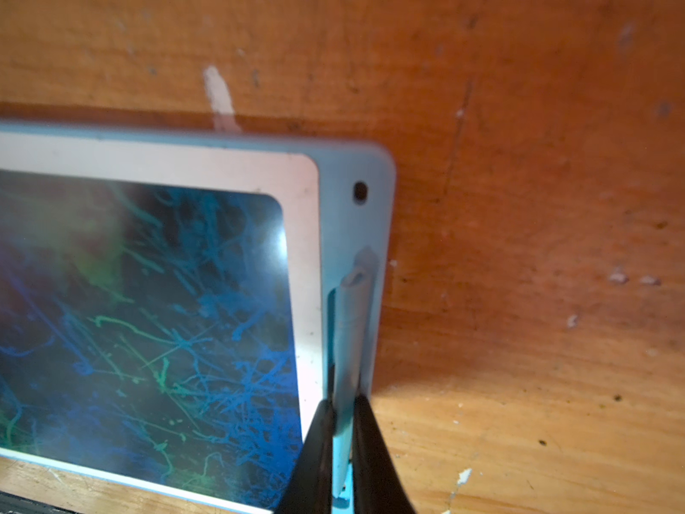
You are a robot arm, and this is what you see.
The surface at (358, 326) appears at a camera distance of 7.9 centimetres.
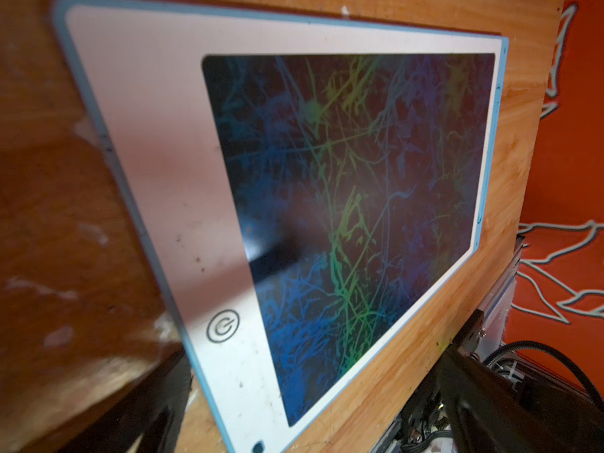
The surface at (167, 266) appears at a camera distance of 8.4 centimetres.
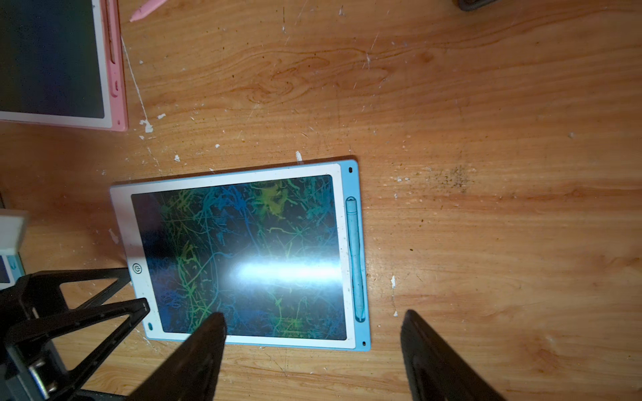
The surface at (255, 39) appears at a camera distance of 20.5 centimetres.
